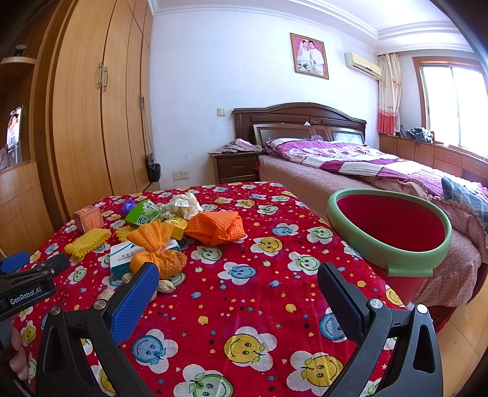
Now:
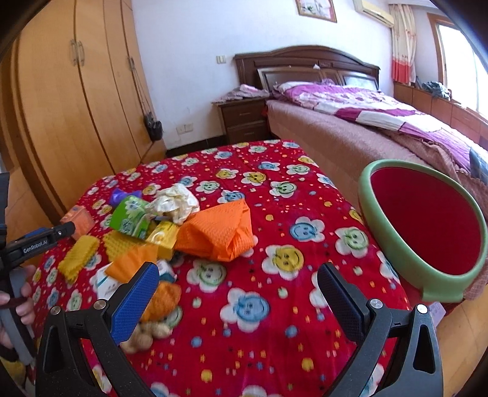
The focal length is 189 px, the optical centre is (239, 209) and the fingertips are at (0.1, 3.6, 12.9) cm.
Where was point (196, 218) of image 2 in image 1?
[204, 212]
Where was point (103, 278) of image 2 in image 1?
[117, 250]
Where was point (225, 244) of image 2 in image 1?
[225, 227]
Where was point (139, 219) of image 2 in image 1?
[154, 216]
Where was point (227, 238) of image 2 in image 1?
[226, 223]
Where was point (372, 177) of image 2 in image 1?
[340, 200]
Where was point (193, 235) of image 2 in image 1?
[201, 223]
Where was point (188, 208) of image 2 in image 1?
[196, 210]
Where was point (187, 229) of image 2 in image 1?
[197, 218]
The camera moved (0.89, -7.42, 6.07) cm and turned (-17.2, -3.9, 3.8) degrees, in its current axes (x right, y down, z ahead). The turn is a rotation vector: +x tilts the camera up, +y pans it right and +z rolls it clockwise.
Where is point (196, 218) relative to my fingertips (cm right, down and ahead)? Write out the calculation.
Same point in image 1: (204, 212)
Lens distortion: small
With the camera's turn undone = (204, 212) rotated by (17.2, 3.9, -3.8) degrees = (214, 156)
Shift in y = 156 - 218 = -62 px
Pixels from centre = 156 - 209 = -53 px
Depth = (focal length * move down - pixels from centre * move ahead) / shift = (189 * (-7.42) - (-53) * 6.07) / (-62) = (-1402.38 - (-321.71)) / (-62) = -1080.67 / (-62) = 17.4 cm
Right of the camera: about -4.1 cm
Down from the camera: about 0.9 cm
Offset = (right, down, depth) - fingertips = (-4.1, 0.9, 17.4) - (0.1, 3.6, 12.9) = (-4.2, -2.7, 4.5) cm
Between the fingers? no
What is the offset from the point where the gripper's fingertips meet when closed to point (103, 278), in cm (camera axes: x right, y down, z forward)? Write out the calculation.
Same point in image 1: (117, 250)
Lens distortion: too large to triangulate
Depth by eye: about 15.4 cm
Right of the camera: about -14.6 cm
Down from the camera: about 7.4 cm
Offset = (right, down, depth) - fingertips = (-14.6, 7.4, 15.4) - (0.1, 3.6, 12.9) = (-14.7, 3.8, 2.5) cm
Between the fingers? no
